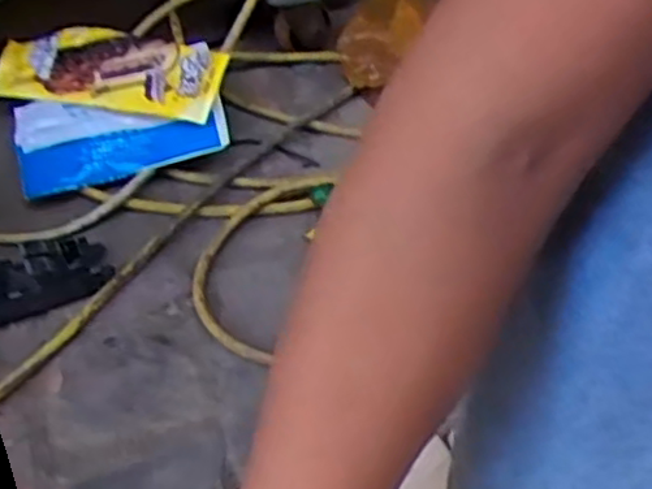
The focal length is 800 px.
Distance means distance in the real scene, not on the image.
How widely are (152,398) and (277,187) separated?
20.9cm

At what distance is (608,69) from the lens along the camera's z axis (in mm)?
224

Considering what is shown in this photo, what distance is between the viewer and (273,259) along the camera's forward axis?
0.634 m

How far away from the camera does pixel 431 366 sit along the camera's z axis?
0.854 feet

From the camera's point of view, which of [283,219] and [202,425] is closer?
[202,425]

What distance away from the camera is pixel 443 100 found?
23.1cm

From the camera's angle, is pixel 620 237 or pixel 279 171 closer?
pixel 620 237

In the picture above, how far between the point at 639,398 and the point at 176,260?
16.94 inches

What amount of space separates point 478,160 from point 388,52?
49.4 cm

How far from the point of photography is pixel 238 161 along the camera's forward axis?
0.688m

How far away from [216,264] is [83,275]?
0.329 ft

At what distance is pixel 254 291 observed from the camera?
0.617 m

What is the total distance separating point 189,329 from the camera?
0.598 m

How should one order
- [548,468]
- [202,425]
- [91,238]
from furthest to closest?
1. [91,238]
2. [202,425]
3. [548,468]

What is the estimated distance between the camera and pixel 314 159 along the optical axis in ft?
2.311

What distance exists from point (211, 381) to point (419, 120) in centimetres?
37.8

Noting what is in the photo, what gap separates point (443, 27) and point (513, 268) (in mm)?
83

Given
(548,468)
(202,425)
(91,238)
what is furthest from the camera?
(91,238)

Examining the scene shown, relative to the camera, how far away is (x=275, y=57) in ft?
2.579

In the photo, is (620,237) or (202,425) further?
(202,425)

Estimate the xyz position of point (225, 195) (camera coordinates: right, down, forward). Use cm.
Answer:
(-8.4, -4.1, 67.1)

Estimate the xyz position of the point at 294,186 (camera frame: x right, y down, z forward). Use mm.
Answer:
(-26, -48, 668)

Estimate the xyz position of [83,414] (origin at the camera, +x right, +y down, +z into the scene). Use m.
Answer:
(-0.165, 0.116, 0.548)
